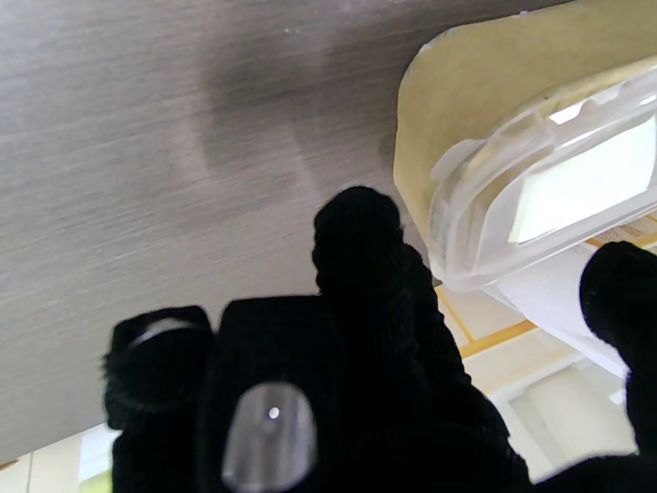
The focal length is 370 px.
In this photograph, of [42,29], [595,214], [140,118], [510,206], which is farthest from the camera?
[595,214]

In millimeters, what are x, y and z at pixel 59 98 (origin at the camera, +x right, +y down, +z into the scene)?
(-78, -43, 113)

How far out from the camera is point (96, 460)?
0.31 metres

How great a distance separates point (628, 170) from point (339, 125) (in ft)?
0.46

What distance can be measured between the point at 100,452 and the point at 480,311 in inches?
13.44

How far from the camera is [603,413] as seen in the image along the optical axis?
10.66 inches

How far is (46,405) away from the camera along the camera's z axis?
0.25 meters

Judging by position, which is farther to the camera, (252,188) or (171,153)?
(252,188)

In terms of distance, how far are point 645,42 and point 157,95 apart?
0.557 feet

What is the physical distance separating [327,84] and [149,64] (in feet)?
0.20

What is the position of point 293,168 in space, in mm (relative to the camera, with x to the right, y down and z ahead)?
(-15, -35, 169)

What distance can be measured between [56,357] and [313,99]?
196 mm

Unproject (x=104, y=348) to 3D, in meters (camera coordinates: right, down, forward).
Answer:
(-0.128, 0.059, 0.223)

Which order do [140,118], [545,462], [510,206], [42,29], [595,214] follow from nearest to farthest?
[42,29] → [140,118] → [510,206] → [595,214] → [545,462]

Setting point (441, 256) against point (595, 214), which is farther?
point (595, 214)

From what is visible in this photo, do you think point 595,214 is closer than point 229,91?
No

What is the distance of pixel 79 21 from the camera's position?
0.328 feet

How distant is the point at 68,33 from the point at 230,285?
0.477 feet

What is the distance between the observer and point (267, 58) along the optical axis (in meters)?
0.12

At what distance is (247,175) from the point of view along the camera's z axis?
163mm

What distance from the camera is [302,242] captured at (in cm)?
21.8

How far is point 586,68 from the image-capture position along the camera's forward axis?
119 mm

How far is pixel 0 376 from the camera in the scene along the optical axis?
0.678ft
